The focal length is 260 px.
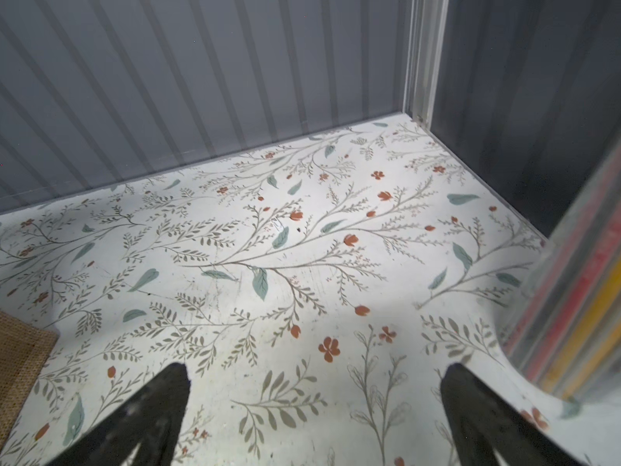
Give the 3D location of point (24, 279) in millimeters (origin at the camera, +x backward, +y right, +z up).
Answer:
(-317, -334, -51)

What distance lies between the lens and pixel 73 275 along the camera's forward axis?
307 millimetres

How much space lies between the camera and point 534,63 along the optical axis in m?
0.237

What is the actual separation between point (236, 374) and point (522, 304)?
0.671ft

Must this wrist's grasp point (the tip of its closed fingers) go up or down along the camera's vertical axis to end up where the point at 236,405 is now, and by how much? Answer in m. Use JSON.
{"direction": "down", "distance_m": 0.065}

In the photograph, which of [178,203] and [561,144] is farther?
[178,203]

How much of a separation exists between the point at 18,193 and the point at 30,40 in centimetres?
24.8

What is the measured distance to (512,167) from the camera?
0.292 metres

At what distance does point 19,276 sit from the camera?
322 millimetres

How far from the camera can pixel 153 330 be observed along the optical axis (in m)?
0.242

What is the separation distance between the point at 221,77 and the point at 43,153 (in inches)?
11.98

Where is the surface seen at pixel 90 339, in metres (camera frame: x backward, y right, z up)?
(-0.248, -0.202, -0.091)

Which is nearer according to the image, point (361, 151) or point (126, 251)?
point (126, 251)

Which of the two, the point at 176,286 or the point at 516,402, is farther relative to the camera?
the point at 176,286

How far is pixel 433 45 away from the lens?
36.3 centimetres

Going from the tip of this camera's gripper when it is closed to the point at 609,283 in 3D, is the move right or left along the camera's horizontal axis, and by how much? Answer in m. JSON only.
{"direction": "right", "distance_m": 0.123}

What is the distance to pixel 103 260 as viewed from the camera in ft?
1.035

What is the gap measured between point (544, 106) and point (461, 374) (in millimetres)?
280

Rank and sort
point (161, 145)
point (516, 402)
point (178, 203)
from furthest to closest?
point (161, 145)
point (178, 203)
point (516, 402)

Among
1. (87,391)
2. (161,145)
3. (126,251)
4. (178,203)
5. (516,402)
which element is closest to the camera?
(516,402)

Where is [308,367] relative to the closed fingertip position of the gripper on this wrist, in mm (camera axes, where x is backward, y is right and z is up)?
(-102, -5, -44)

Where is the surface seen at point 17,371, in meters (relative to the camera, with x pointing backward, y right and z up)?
(-0.228, -0.245, -0.108)

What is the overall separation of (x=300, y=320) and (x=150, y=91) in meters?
0.380

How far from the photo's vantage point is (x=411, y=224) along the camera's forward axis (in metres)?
0.268

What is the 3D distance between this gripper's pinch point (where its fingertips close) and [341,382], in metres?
0.105

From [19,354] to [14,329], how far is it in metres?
0.020

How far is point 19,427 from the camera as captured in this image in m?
0.207
